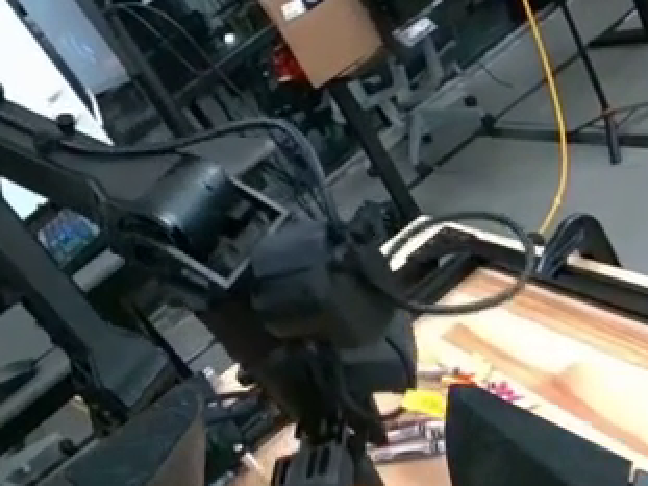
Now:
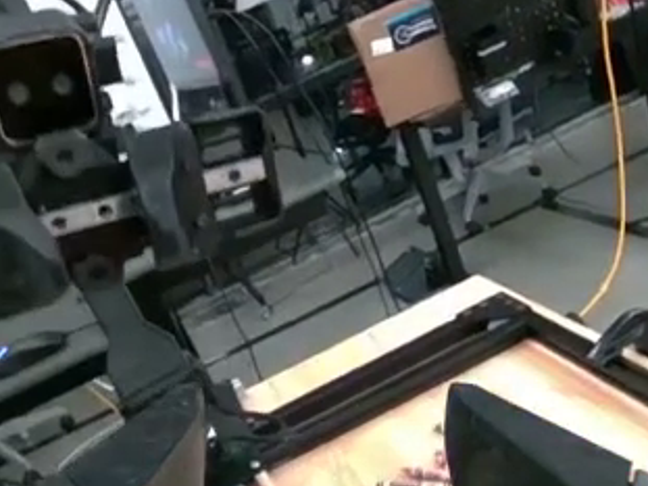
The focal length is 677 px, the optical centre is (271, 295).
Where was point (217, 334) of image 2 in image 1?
[194, 330]
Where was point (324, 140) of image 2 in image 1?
[260, 115]
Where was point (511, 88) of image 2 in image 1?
[428, 24]
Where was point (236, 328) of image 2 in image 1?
hidden
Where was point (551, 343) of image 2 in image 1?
[500, 266]
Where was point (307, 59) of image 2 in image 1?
[229, 37]
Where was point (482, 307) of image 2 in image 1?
[430, 245]
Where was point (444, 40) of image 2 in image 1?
out of view
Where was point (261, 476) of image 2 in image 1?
[247, 458]
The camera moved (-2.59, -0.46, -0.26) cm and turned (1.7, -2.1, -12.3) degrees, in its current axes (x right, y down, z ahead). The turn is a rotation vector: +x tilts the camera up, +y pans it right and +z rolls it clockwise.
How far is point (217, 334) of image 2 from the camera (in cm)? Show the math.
Match in image 1: (194, 330)
Lens distortion: small
Corrected for the turn = (194, 330) rotated by (-1.7, 2.1, 12.3) degrees = (211, 335)
Disparity in x = 211 - 217 = -6 px, too small to triangulate
Depth by eye ≈ 332.4 cm
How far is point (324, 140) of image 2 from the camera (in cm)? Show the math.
Match in image 1: (260, 115)
Lens distortion: small
Corrected for the turn = (260, 115) rotated by (-1.7, 2.1, 12.3) degrees = (321, 140)
Disparity in x = 321 - 324 = -3 px, too small to triangulate
Depth by eye ≈ 350.0 cm
